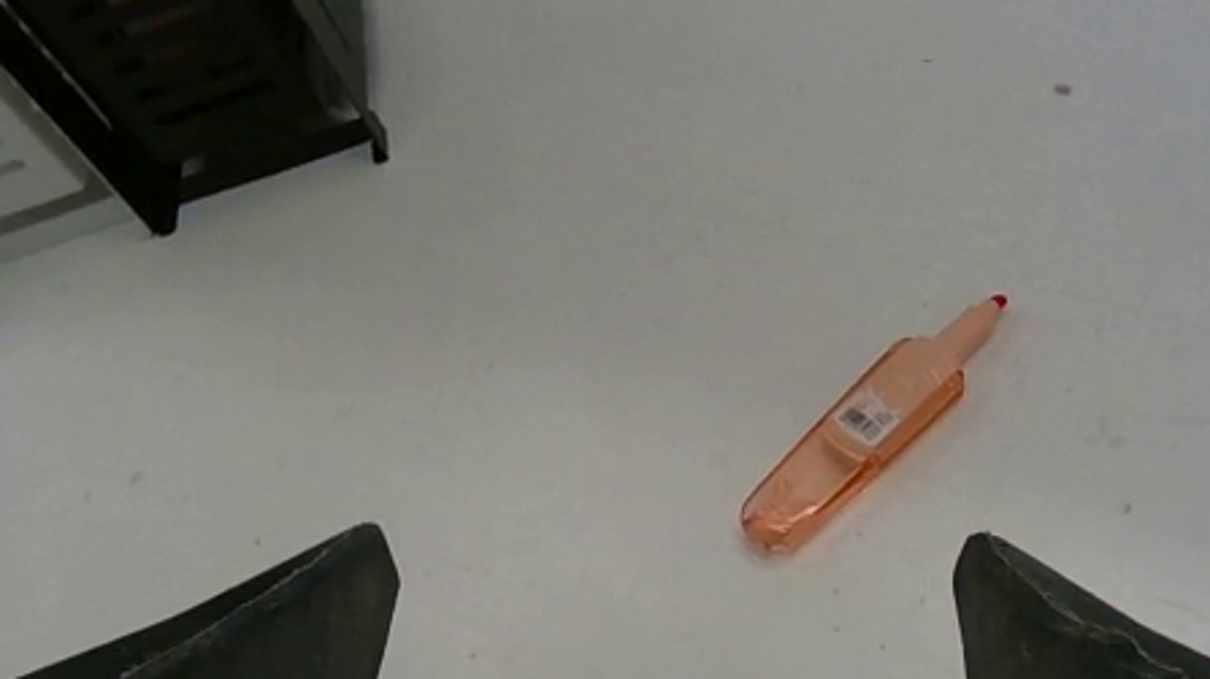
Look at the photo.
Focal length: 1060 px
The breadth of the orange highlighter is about 25 millimetres.
